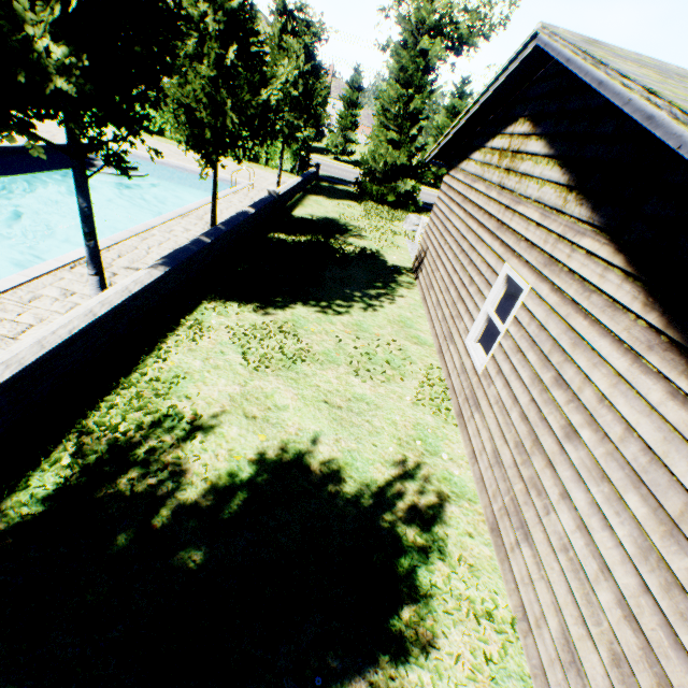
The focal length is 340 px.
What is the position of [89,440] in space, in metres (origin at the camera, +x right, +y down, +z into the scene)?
(-3.02, 1.14, 4.09)

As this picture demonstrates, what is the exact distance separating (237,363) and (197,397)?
39.4 inches

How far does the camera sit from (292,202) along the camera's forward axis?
55.9 feet

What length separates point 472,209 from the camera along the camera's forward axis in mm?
7918

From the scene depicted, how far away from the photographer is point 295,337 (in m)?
7.03

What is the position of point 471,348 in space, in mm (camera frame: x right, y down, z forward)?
(2301, 87, 6215)

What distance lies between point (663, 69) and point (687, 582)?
616 centimetres

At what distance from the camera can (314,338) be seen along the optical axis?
23.5 ft

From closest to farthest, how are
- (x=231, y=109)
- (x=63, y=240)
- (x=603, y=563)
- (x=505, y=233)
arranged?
(x=603, y=563)
(x=505, y=233)
(x=231, y=109)
(x=63, y=240)

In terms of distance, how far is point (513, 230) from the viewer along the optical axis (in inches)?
225

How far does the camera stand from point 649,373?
2797 mm

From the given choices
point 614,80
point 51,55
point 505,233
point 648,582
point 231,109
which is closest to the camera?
point 648,582

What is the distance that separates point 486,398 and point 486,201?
14.3 ft

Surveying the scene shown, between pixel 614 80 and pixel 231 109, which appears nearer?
pixel 614 80

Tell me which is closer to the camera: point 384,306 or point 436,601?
point 436,601

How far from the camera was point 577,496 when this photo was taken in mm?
3189

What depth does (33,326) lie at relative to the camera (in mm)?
5434

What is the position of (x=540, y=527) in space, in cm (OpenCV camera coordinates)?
(202, 189, 355)

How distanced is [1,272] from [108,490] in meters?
10.8

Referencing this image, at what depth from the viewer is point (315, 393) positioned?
18.8 feet

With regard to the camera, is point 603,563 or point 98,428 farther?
point 98,428

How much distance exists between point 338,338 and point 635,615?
5.80m

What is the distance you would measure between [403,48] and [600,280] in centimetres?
2128
